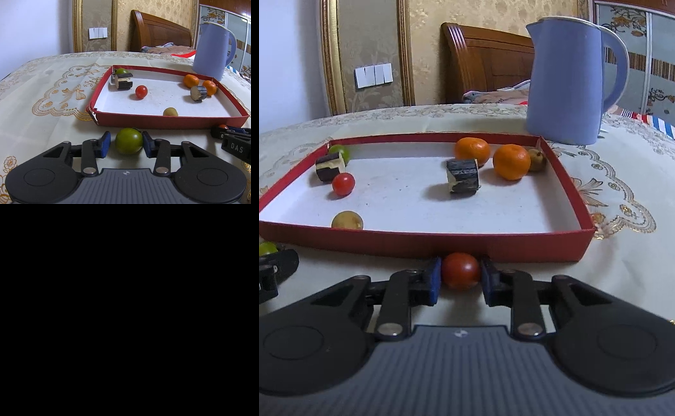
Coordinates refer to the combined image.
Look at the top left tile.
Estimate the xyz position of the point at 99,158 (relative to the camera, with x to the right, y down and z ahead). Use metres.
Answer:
(-0.033, 0.071, 0.140)

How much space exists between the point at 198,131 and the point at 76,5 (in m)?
0.986

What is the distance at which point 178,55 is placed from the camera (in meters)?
1.129

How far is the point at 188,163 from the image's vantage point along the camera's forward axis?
0.060 meters

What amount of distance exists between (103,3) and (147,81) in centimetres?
91.1

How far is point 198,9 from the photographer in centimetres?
233.5

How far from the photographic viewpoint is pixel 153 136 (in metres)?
0.173

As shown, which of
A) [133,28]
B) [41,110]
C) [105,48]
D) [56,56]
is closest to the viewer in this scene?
[41,110]

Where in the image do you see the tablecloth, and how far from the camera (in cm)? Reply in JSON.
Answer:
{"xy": [45, 113], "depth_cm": 20.3}

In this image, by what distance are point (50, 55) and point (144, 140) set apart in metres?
0.963

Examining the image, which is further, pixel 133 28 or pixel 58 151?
pixel 133 28

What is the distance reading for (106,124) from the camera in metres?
0.178

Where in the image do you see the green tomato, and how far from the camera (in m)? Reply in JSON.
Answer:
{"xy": [128, 140], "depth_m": 0.129}

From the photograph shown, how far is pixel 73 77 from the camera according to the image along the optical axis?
344mm

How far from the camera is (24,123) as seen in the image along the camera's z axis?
174mm

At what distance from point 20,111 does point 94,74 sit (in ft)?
0.760

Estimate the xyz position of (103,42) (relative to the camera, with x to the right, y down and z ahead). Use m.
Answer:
(-0.188, -0.510, 0.967)

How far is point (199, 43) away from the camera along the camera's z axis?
1.371 feet

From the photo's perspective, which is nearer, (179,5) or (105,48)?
(105,48)
